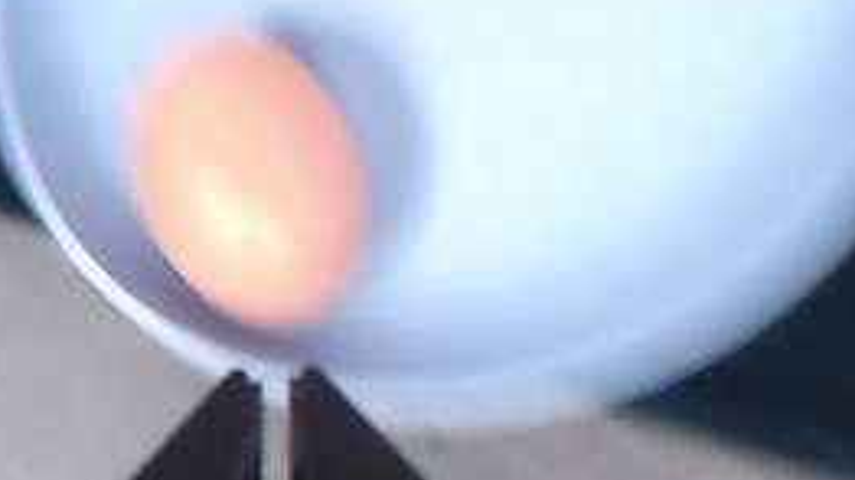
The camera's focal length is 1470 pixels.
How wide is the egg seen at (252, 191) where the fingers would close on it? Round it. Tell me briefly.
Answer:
Somewhere near 0.04m.
